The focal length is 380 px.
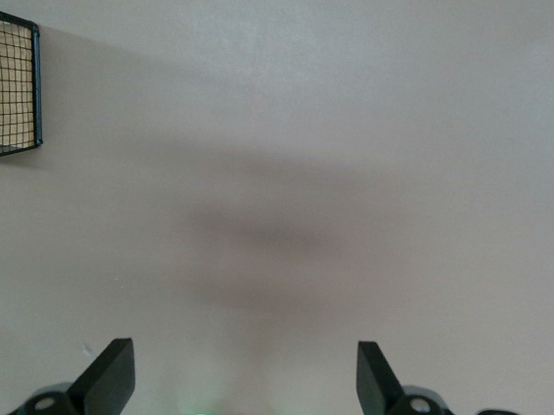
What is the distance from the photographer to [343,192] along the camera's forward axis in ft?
1.81

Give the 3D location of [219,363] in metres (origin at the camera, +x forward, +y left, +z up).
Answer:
(0.635, 0.097, -0.264)

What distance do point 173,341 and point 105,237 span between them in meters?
0.20

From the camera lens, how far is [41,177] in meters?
0.53

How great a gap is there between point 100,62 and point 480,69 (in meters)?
0.50

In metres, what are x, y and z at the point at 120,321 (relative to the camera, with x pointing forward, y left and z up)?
(0.606, 0.253, -0.184)

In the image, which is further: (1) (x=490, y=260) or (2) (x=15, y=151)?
(1) (x=490, y=260)

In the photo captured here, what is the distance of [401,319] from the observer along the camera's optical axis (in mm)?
619

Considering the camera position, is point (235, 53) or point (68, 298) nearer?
point (235, 53)

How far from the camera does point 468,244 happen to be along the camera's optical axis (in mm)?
582

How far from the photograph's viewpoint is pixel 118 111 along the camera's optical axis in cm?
51.1

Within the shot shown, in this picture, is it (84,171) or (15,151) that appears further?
(84,171)

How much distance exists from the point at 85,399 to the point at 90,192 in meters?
0.49

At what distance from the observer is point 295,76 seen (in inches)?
19.80

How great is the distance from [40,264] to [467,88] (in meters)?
0.67

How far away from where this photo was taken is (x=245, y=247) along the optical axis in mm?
573

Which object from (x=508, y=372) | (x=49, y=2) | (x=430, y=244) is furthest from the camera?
(x=508, y=372)

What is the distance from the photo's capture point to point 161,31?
0.48m

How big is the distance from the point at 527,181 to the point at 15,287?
31.25 inches

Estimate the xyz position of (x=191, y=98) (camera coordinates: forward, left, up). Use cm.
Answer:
(50.8, 11.5, 14.6)

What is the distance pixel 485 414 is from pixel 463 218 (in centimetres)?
52.4

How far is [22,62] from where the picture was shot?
0.47 metres

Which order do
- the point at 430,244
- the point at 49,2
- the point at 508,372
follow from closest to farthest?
the point at 49,2
the point at 430,244
the point at 508,372
